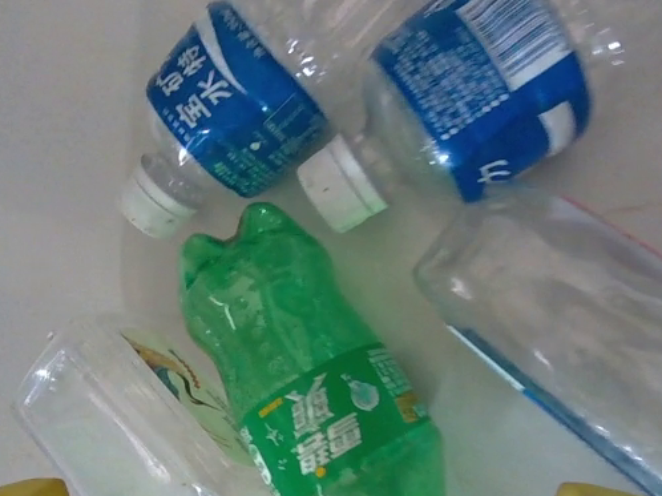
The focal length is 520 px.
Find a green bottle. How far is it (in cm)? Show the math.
Location: (340, 438)
Edges: (264, 475), (413, 393)
Size in pixels = sqrt((413 - 264)^2 + (475 - 393)^2) = 170 px
Actual size: about 5.6 cm
Depth = focal length * actual size / size in pixels = 520 * 5.6 / 170 = 17.1 cm
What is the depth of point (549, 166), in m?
0.195
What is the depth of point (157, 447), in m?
0.184
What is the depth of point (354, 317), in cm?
18.3
